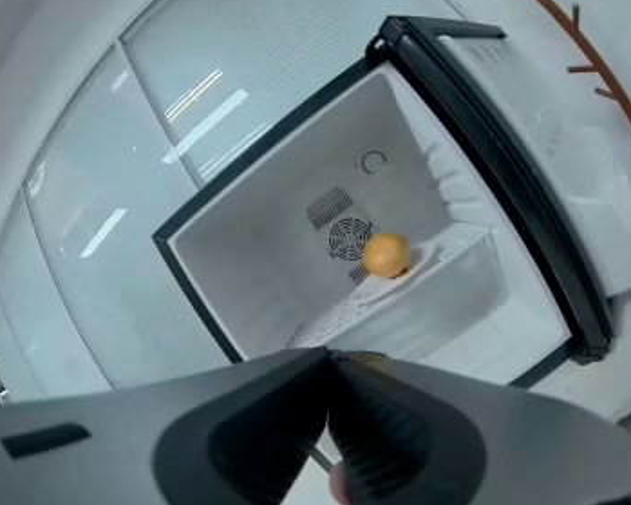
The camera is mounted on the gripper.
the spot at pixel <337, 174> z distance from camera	49 cm
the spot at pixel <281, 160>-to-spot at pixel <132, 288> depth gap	72 cm
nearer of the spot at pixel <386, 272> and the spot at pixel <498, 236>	the spot at pixel <498, 236>
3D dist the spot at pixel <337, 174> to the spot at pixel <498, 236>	30 cm
